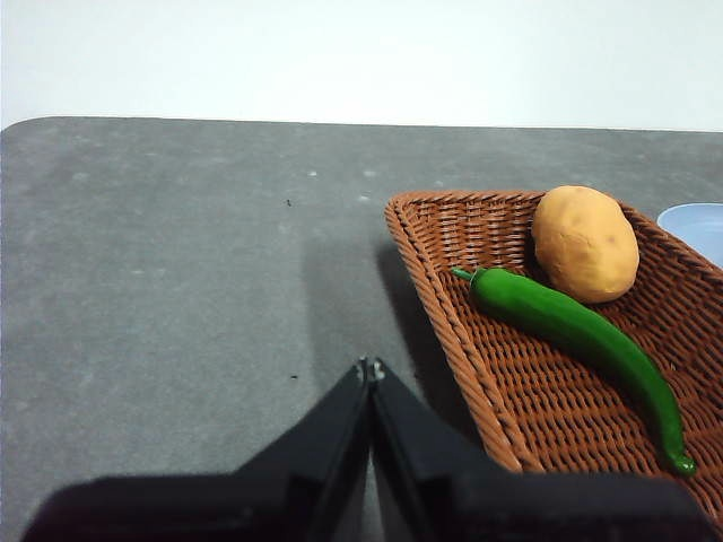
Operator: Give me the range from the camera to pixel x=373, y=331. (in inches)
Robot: 13.5in
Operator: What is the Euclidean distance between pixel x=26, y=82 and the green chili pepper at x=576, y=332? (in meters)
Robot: 0.711m
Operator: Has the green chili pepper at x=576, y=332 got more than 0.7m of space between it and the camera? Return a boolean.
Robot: false
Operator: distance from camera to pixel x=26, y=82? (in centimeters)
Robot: 65.0cm
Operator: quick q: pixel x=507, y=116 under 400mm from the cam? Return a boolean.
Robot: false
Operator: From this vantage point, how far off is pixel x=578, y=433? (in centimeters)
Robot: 26.4cm
